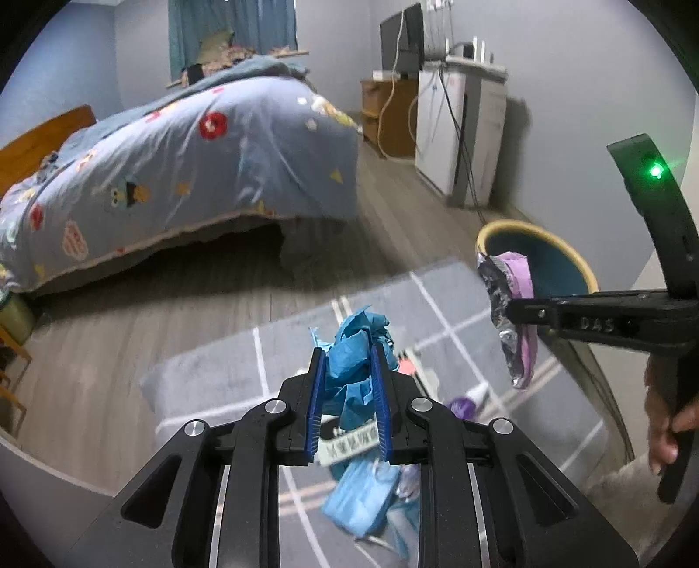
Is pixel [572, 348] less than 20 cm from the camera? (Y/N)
N.
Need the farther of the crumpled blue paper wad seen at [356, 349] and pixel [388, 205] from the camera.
pixel [388, 205]
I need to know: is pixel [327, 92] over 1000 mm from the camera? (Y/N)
Y.
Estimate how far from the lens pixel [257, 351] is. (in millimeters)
328
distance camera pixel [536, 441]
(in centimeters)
21.8
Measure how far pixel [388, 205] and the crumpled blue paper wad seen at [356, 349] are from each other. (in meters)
1.008
